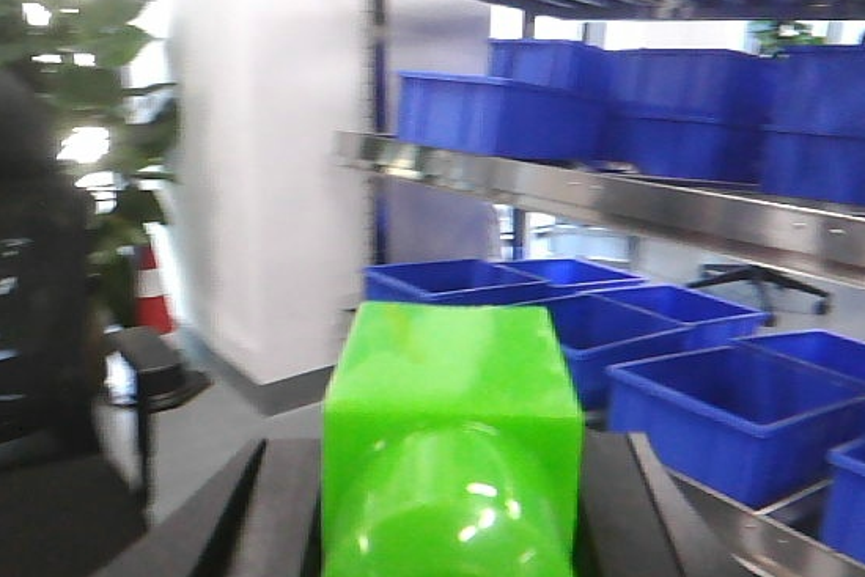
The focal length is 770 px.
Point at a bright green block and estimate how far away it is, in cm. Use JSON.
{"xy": [452, 458], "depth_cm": 8.5}
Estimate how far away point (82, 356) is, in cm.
145.1
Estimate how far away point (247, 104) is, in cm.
202.5
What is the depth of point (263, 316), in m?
2.17
